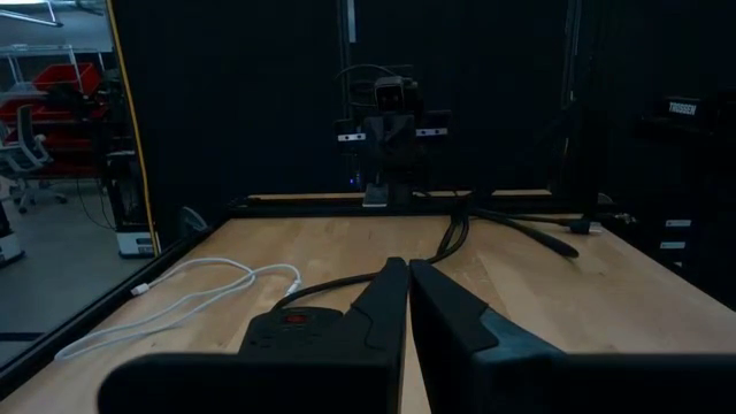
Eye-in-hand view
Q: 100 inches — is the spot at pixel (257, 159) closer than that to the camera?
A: yes
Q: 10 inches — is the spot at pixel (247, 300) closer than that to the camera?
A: no
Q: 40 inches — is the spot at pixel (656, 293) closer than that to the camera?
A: yes
